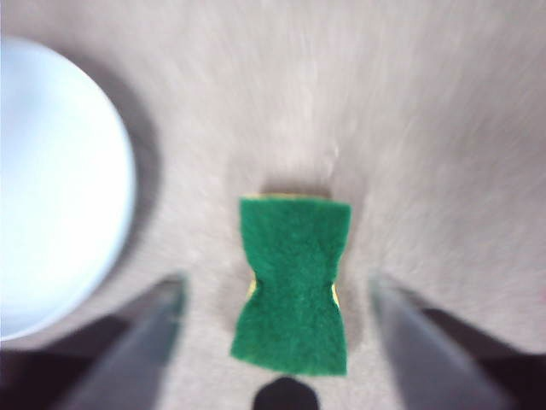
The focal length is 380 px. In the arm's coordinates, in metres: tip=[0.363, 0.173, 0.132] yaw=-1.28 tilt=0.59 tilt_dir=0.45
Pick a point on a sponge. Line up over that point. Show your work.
Sponge: at (294, 283)
Spot straight below the gripper: (293, 281)
Error right in the image ≈ 0.001 m
Error up in the image ≈ -0.001 m
Image right, in the arm's axes = (cos(yaw), sin(yaw)) = (cos(-1.28), sin(-1.28)) = (0.287, -0.958)
Image up, in the arm's axes = (-sin(yaw), cos(yaw)) = (0.958, 0.287)
Move = error right × image right + error up × image up = 0.001 × (0.287, -0.958) + (-0.001) × (0.958, 0.287) = (-0.001, -0.001) m
Target = tip + move = (0.363, 0.173) + (-0.001, -0.001) = (0.362, 0.172) m
Length of the move = √((-0.001)² + (-0.001)²) = 0.001 m
Lined up before moving (within 0.02 m)? 0.001 < 0.02, so yes
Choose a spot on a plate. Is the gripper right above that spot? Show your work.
Plate: at (51, 189)
Spot straight below the gripper: (293, 281)
Error right in the image ≈ -0.172 m
Error up in the image ≈ 0.061 m
Image right, in the arm's axes = (cos(yaw), sin(yaw)) = (cos(-1.28), sin(-1.28)) = (0.287, -0.958)
Image up, in the arm's axes = (-sin(yaw), cos(yaw)) = (0.958, 0.287)
Move = error right × image right + error up × image up = -0.172 × (0.287, -0.958) + 0.061 × (0.958, 0.287) = (0.009, 0.182) m
Target = tip + move = (0.363, 0.173) + (0.009, 0.182) = (0.372, 0.355) m
Length of the move = √(0.009² + 0.182²) = 0.182 m
Lined up (within 0.02 m)? 0.182 ≥ 0.02, so no
